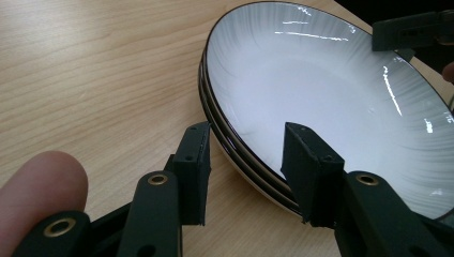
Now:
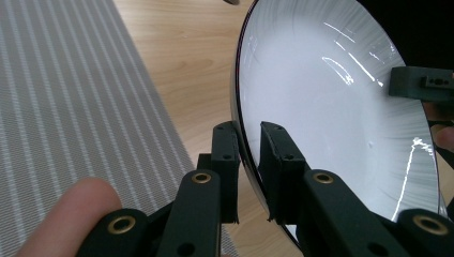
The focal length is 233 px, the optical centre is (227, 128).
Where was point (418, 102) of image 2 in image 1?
moved
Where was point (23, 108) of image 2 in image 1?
out of view
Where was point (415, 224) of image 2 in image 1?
on the gripper
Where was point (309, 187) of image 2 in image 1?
on the gripper
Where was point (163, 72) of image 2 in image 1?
out of view
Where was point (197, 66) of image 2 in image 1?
out of view
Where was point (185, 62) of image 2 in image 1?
out of view
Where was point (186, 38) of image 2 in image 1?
out of view
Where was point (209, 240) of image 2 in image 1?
on the gripper
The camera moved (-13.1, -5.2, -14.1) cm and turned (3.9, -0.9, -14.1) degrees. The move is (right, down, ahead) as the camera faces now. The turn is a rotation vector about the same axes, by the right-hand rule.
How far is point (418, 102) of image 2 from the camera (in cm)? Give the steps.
Match in image 1: it moved, so can't triangulate
Depth by eye ≈ 19.3 cm
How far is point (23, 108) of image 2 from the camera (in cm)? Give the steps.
Match in image 1: out of view, so can't triangulate
Depth by eye ≈ 20.5 cm
